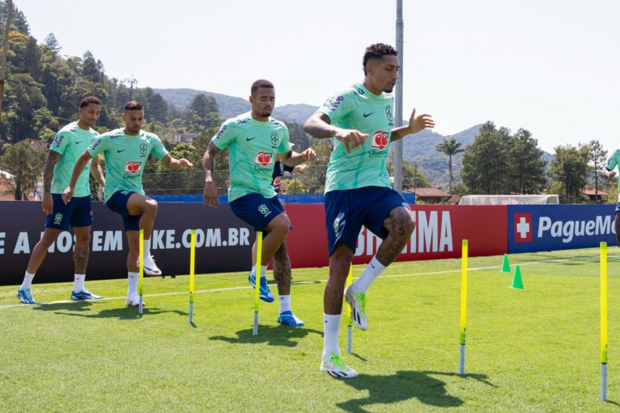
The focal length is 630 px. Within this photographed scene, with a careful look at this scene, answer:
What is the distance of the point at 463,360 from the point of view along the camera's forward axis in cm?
387

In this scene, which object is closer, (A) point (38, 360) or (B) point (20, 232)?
(A) point (38, 360)

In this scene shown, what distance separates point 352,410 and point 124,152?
4.94 m

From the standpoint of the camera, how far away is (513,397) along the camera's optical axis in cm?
336

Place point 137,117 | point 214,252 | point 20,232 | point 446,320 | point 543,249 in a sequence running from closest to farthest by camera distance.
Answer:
point 446,320
point 137,117
point 20,232
point 214,252
point 543,249

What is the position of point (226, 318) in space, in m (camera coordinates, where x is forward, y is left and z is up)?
(6.05, 0.81, -1.09)

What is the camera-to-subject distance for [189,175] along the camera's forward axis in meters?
40.2

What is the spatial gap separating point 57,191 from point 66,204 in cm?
36

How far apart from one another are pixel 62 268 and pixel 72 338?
4.95 m

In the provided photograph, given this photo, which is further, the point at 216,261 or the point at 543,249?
the point at 543,249

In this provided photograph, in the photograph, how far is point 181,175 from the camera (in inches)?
1592

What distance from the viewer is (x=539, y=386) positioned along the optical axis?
3.57 meters

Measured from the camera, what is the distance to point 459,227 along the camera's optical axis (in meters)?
16.3

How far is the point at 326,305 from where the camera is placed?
13.5 feet

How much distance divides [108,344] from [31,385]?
3.95ft

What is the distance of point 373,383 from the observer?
367cm

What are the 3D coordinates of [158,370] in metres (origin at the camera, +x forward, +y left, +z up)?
(3.92, 0.95, -1.03)

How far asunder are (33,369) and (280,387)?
1627 mm

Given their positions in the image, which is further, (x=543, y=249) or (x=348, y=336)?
(x=543, y=249)

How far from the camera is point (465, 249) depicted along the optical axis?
12.6 ft

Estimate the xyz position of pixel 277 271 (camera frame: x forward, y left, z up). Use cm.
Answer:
(608, 31, -63)

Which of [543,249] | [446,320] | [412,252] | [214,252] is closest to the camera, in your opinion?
[446,320]

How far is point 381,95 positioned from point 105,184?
13.8ft
